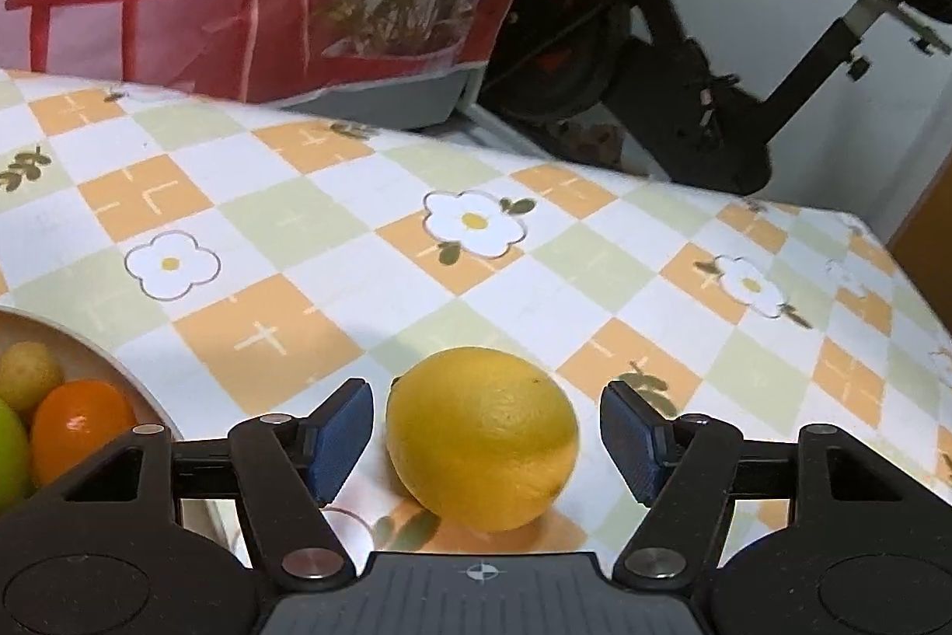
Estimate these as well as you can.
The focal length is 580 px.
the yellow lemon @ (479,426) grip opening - 6 centimeters.
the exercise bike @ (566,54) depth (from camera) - 122 centimeters.
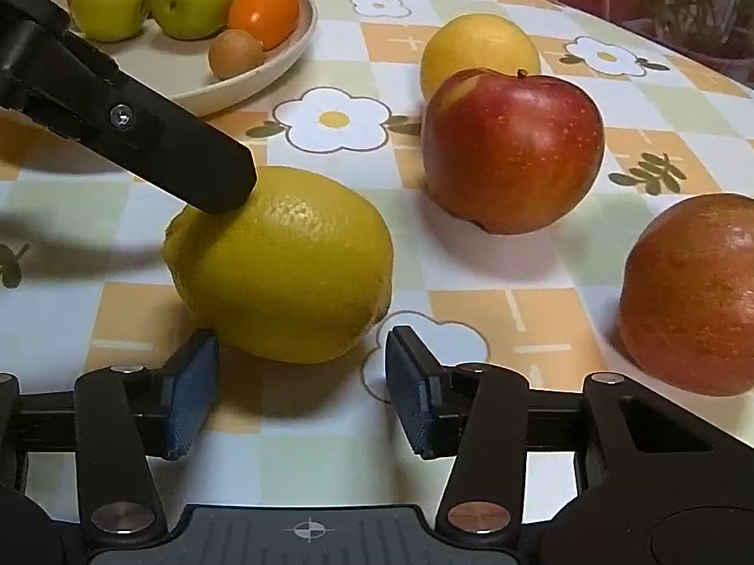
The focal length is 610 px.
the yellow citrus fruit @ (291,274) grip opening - 5 centimeters.
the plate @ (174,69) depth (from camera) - 31 centimeters.
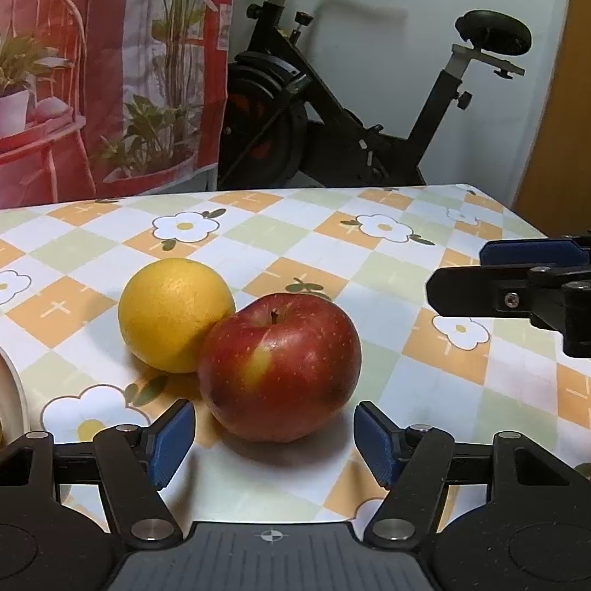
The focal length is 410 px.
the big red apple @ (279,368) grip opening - 7 centimeters.
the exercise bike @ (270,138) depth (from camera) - 122 centimeters.
